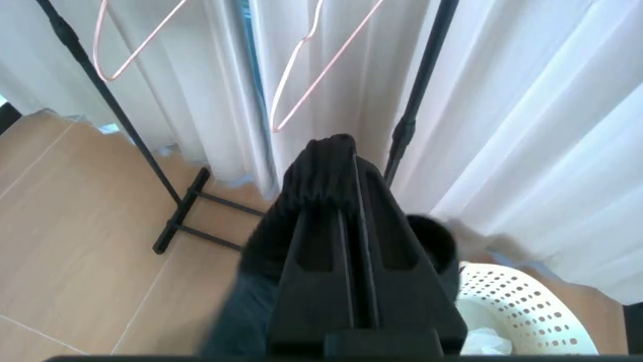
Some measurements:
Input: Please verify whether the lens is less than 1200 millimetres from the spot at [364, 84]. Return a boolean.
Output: True
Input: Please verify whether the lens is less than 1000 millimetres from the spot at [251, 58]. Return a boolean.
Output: True
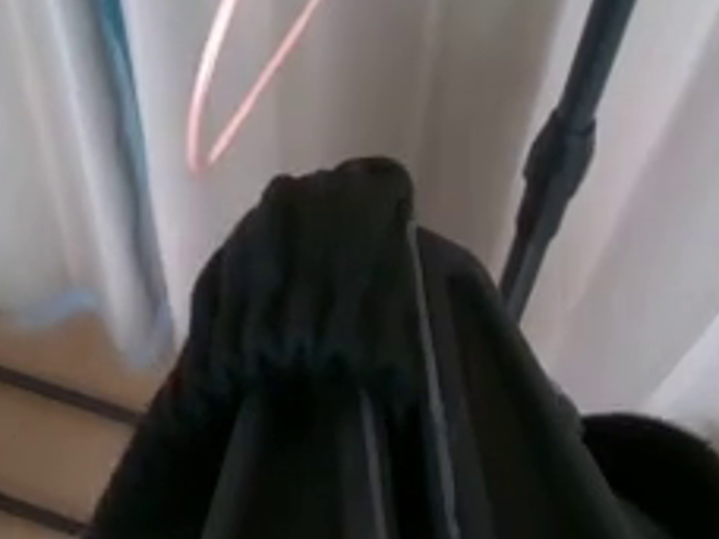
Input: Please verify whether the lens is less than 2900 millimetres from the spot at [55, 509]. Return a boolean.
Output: True
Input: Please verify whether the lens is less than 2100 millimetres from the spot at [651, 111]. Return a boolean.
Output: True
